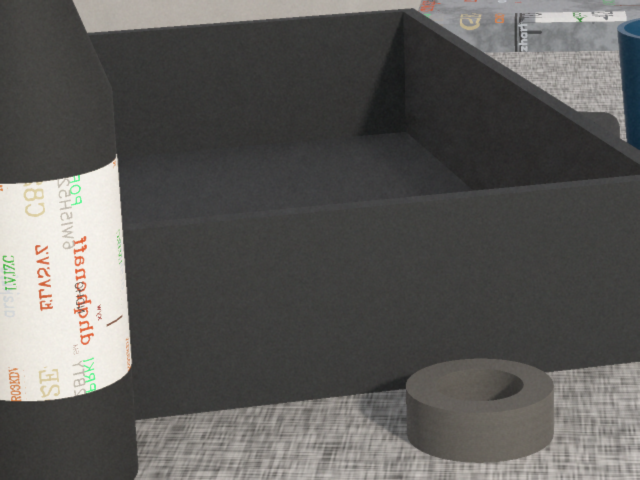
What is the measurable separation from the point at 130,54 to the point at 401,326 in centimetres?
39.7

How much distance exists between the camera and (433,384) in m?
0.692

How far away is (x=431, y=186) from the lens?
3.310ft

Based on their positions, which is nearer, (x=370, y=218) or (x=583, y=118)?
(x=370, y=218)

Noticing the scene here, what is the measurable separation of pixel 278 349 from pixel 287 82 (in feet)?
1.316

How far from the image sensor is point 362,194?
0.999m

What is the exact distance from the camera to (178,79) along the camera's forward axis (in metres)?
1.088

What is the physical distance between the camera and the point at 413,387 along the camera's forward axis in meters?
0.690

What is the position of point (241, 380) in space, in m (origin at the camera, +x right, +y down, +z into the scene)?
(-0.030, 0.054, 0.724)

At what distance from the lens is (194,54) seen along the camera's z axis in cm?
108.6

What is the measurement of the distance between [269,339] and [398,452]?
7.3cm

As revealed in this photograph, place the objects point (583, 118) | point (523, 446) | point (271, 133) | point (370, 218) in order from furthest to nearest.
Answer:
point (271, 133) > point (583, 118) > point (370, 218) > point (523, 446)

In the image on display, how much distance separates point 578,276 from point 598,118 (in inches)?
9.90

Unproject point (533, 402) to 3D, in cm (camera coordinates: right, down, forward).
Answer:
(7.5, 5.7, 67.2)

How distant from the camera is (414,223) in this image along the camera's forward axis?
2.368 ft

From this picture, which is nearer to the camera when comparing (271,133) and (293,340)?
(293,340)

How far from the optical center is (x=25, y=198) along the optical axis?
0.613 metres

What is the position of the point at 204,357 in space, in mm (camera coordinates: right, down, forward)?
(-44, 44, 719)

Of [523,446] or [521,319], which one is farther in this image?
[521,319]

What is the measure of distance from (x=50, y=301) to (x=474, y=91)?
40.3 cm

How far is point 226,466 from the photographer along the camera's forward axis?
67.5cm

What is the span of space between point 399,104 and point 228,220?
429 millimetres

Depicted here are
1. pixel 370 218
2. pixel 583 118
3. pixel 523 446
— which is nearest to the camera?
pixel 523 446
